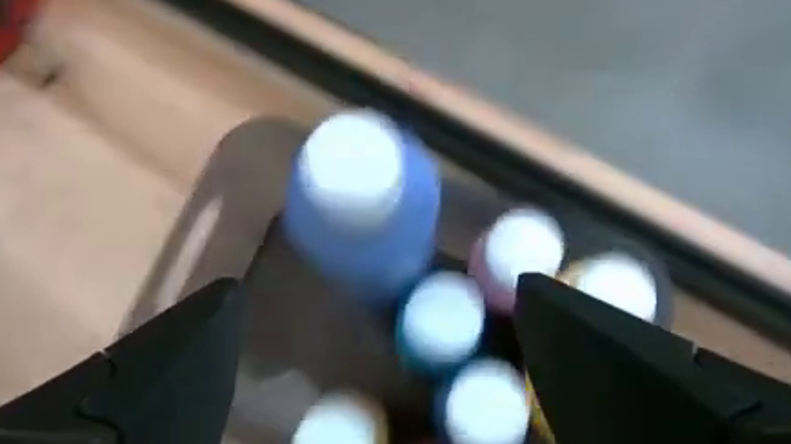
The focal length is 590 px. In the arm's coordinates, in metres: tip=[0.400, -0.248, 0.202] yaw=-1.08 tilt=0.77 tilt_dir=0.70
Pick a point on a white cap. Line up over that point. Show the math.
White cap: at (359, 204)
Where the gripper would land: (423, 360)
Error right in the image ≈ -0.011 m
Error up in the image ≈ 0.032 m
Image right, in the arm's axes = (cos(yaw), sin(yaw)) = (cos(-1.08), sin(-1.08)) = (0.471, -0.882)
Image up, in the arm's axes = (-sin(yaw), cos(yaw)) = (0.882, 0.471)
Move = error right · image right + error up · image up = -0.011 · (0.471, -0.882) + 0.032 · (0.882, 0.471) = (0.023, 0.025) m
New position = tip + move = (0.400, -0.248) + (0.023, 0.025) = (0.423, -0.223) m
Distance to move = √(0.023² + 0.025²) = 0.034 m
Lined up before the move (within 0.02 m)? 0.034 ≥ 0.02, so no
